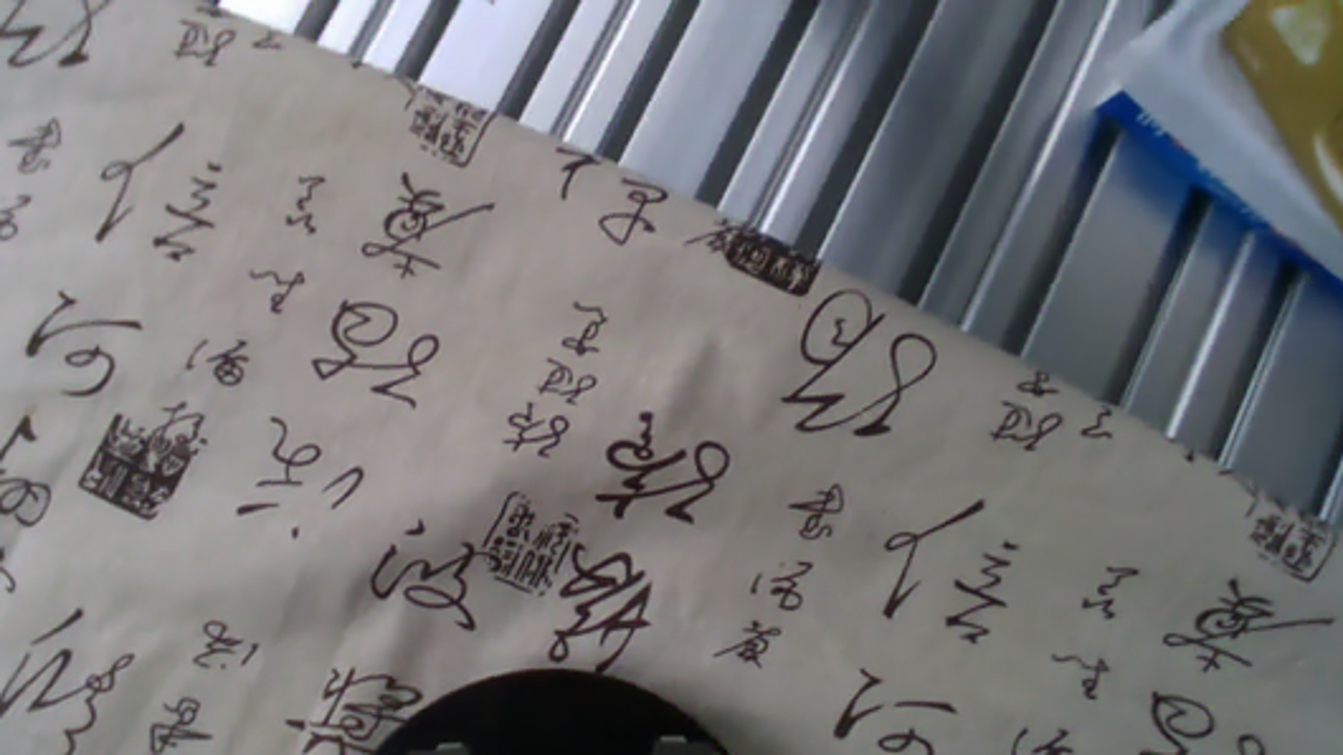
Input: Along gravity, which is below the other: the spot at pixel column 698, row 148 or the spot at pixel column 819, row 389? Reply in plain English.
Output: The spot at pixel column 698, row 148 is lower.
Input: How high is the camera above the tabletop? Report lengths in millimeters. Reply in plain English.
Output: The camera is at 395 millimeters.
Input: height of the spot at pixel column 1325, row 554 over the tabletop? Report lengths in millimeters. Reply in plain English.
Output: Its height is 26 millimeters.
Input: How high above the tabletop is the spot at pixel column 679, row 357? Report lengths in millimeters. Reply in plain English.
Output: It's 20 millimeters up.
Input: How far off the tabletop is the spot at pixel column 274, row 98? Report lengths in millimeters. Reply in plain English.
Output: It's 19 millimeters up.
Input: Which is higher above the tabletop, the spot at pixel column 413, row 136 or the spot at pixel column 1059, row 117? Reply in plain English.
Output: The spot at pixel column 413, row 136 is higher.
